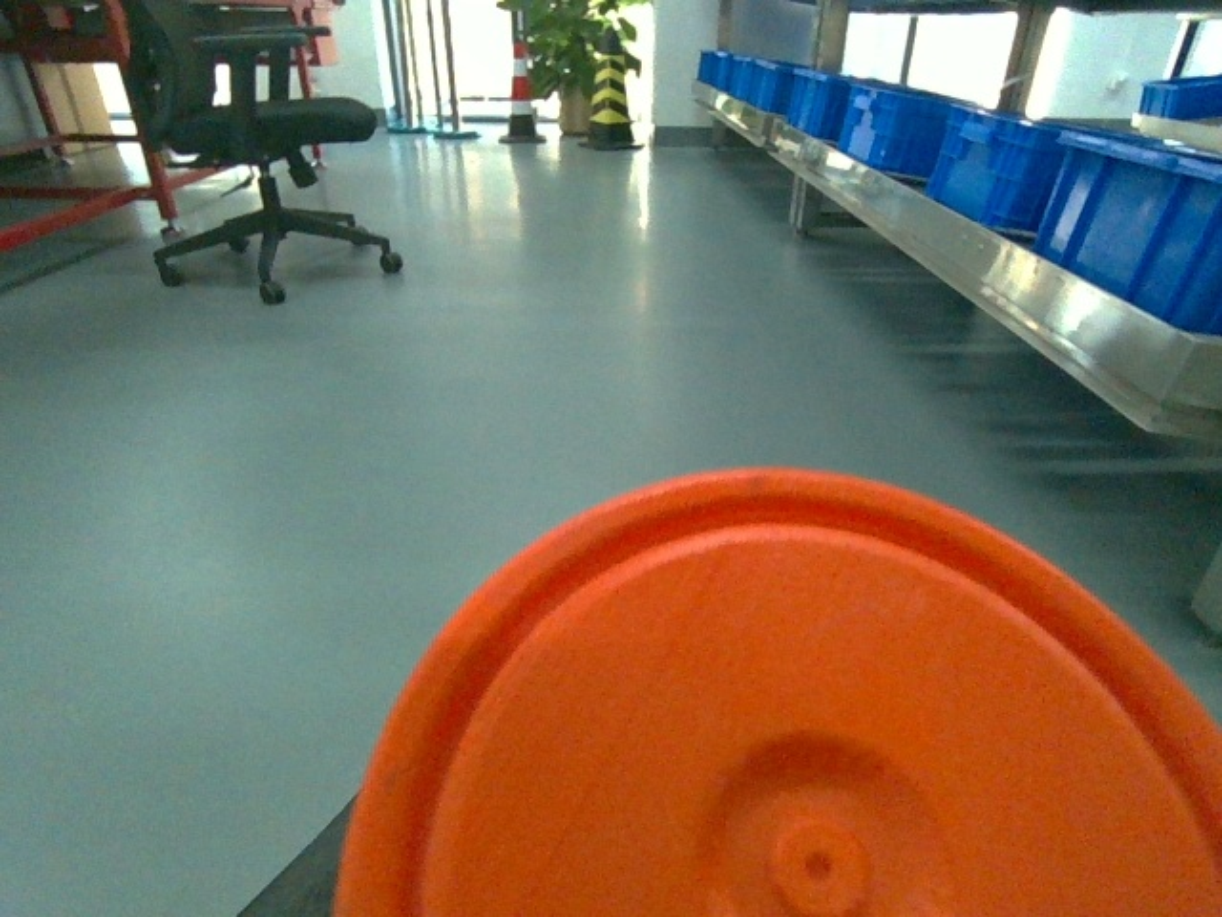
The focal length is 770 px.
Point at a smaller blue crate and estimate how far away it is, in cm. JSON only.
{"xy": [1131, 224], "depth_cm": 89.3}
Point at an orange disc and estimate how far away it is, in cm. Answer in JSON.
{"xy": [753, 692], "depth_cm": 7.7}
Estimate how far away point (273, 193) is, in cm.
214.6
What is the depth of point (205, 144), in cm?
185.9
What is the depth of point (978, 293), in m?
1.158
